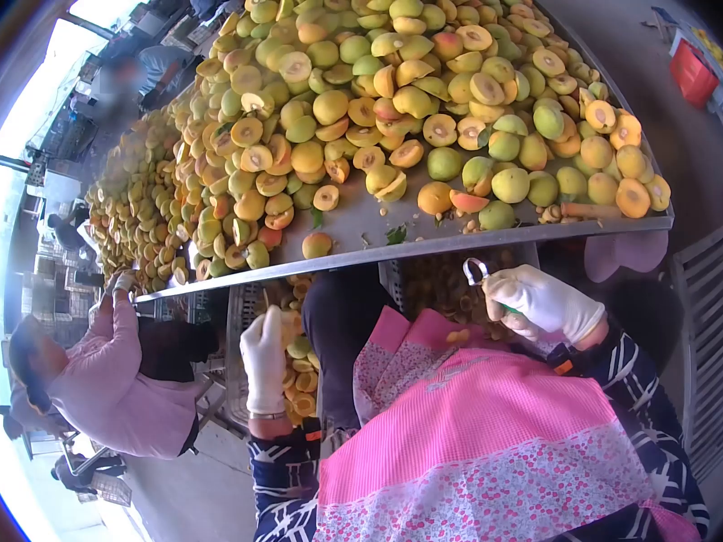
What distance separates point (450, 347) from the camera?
458 mm

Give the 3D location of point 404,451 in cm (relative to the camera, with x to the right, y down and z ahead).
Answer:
(3.7, 15.8, 20.5)

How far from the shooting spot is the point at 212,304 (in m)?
0.994

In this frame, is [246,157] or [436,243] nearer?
[436,243]

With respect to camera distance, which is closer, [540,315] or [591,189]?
[540,315]

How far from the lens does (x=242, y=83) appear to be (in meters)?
0.425

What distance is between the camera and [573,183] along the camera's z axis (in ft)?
1.140

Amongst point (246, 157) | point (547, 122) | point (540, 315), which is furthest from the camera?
point (246, 157)

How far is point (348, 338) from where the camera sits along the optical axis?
1.464 ft

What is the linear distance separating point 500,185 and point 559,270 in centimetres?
48.0

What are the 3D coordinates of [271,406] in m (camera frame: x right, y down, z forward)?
(-0.131, 0.190, 0.348)

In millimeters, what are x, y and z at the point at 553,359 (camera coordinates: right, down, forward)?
(251, 113, 287)

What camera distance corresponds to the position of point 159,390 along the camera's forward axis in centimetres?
65.3

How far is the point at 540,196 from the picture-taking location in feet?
1.243

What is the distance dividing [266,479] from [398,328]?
334mm

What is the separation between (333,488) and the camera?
0.194 metres

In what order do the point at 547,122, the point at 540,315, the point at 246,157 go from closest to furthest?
the point at 540,315, the point at 547,122, the point at 246,157

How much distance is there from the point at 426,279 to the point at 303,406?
1.623ft

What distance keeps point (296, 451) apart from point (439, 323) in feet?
1.118

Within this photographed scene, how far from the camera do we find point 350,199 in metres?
0.547

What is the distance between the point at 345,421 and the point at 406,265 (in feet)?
1.544

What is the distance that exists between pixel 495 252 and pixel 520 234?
336mm
